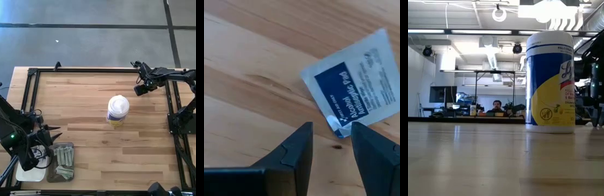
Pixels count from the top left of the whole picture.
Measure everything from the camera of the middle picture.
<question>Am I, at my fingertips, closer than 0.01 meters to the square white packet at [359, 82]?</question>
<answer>no</answer>
